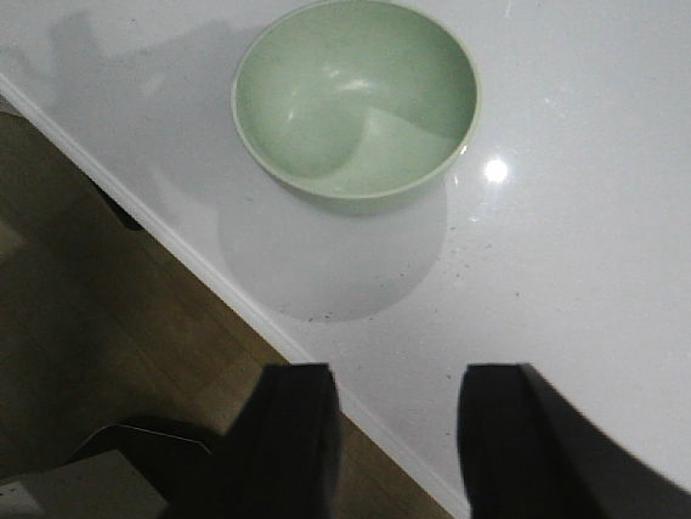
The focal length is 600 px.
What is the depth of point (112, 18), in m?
0.419
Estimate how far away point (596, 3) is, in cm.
42.8
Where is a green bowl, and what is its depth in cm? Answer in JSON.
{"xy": [355, 92], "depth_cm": 37.2}
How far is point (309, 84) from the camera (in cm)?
36.4
